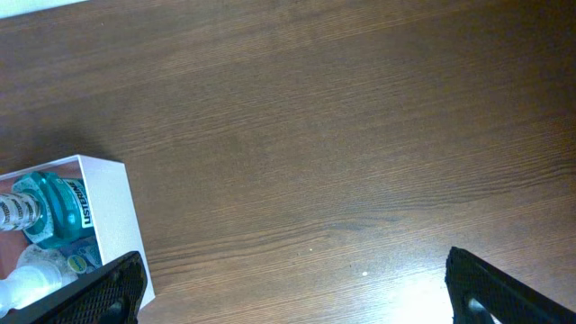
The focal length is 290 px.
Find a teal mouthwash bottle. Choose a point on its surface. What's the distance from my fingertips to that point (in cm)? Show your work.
Where the fingertips would meet: at (284, 268), depth ~ 9.5 cm
Teal mouthwash bottle: at (45, 208), depth ~ 27.8 cm
Ahead = object depth - fingertip depth = 27.8 - 9.5 = 18.3 cm
Right of the fingertips ~ -23.0 cm
Down from the fingertips ~ 1.1 cm
Total distance = sqrt(ahead**2 + right**2 + down**2) = sqrt(18.3**2 + (-23.0)**2 + 1.1**2) = 29.4 cm
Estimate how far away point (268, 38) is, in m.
0.43
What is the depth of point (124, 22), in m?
0.44
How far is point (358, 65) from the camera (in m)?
0.43
